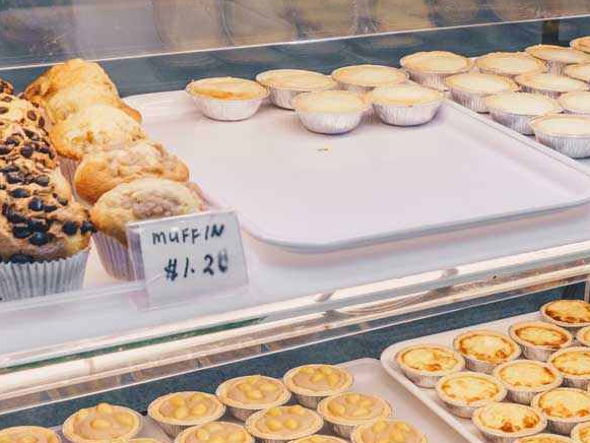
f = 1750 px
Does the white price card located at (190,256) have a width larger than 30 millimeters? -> Yes
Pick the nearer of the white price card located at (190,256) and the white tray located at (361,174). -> It's the white price card.
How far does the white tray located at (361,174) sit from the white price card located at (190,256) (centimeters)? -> approx 20.9 centimeters
